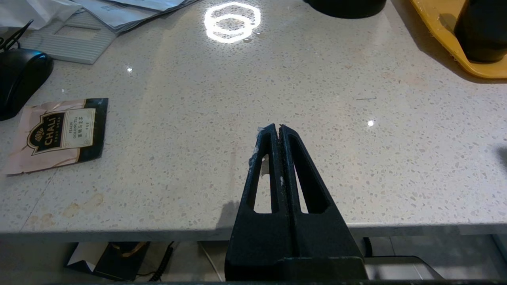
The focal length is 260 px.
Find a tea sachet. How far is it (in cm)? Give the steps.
Location: (55, 135)
Edge pixels: (16, 140), (105, 128)
Span in pixels = sqrt((105 - 16)^2 + (140 - 128)^2) = 90 px
Actual span: about 9.4 cm
Depth = focal length * actual span / span in pixels = 260 * 9.4 / 90 = 27.2 cm
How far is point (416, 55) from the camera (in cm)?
36.2
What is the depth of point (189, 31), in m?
0.40
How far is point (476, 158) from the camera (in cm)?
26.6
